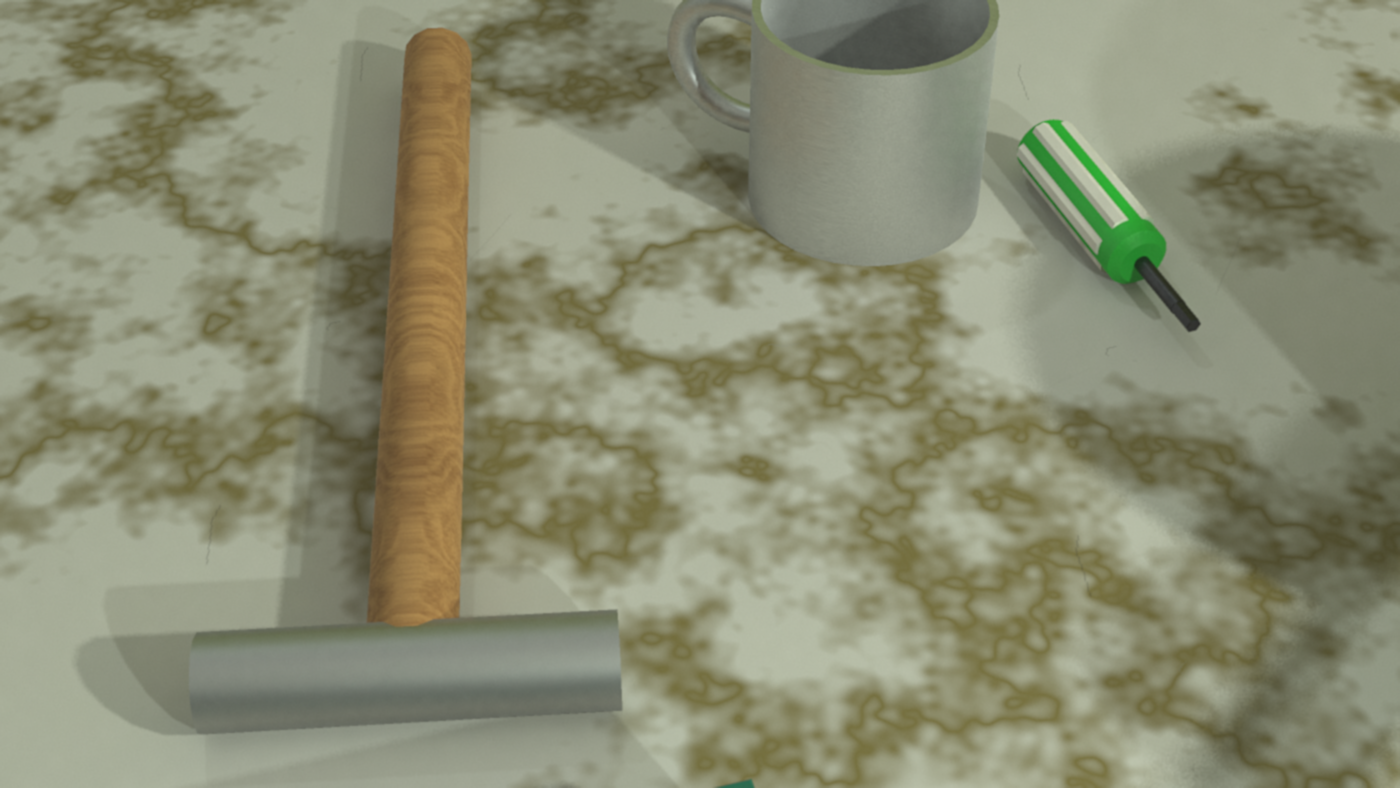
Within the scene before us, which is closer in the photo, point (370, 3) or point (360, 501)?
point (360, 501)

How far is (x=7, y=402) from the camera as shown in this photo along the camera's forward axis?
2.075 feet

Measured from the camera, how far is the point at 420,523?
0.557 metres

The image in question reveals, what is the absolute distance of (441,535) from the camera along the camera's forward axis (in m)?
0.558

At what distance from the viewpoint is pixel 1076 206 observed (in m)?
0.681

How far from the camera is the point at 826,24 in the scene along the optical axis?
0.708 metres

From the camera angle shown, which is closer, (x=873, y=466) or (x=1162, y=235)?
(x=873, y=466)

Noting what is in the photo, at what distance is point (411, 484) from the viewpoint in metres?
0.569

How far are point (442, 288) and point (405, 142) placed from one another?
86mm

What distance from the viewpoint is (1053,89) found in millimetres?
764

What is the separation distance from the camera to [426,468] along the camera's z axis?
0.574 m

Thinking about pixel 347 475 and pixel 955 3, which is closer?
pixel 347 475

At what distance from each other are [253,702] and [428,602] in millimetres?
52

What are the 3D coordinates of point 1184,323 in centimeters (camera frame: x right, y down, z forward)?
(15.3, -2.2, 64.2)

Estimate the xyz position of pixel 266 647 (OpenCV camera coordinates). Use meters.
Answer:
(-0.112, 0.065, 0.522)

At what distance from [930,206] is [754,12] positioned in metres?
0.086

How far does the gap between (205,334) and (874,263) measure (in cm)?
22.2
